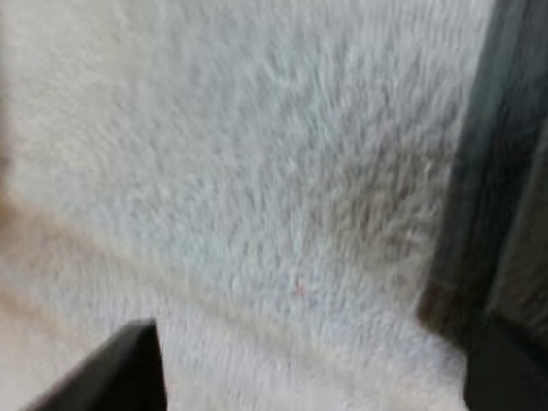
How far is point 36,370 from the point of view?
307 mm

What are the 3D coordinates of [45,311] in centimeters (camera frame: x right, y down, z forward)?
(-11.3, 5.2, 29.4)

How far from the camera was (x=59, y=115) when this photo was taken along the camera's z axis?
26.2 centimetres

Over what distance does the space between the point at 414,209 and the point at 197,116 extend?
0.288 feet

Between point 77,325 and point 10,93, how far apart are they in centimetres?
11.2

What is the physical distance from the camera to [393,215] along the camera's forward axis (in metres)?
0.18

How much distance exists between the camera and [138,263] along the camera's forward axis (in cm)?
25.0

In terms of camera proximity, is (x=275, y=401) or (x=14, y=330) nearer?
(x=275, y=401)

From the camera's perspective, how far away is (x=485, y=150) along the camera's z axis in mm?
158

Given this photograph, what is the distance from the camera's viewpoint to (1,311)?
31.5cm

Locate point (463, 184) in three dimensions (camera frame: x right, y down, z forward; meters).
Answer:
(0.052, -0.006, 0.163)

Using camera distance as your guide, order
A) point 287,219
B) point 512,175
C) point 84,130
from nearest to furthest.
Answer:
point 512,175 < point 287,219 < point 84,130

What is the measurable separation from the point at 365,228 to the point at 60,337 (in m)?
0.18

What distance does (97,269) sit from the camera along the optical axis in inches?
10.49

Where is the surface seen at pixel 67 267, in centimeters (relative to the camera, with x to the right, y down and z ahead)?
(-9.7, 2.9, 27.9)

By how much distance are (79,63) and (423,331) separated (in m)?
0.17

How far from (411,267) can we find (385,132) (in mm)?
41

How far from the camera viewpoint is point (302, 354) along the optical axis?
20.8 centimetres

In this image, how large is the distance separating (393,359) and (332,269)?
3.4cm

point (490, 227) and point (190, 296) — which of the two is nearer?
point (490, 227)

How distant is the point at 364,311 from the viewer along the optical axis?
18.8 cm

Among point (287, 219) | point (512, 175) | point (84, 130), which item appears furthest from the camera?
point (84, 130)
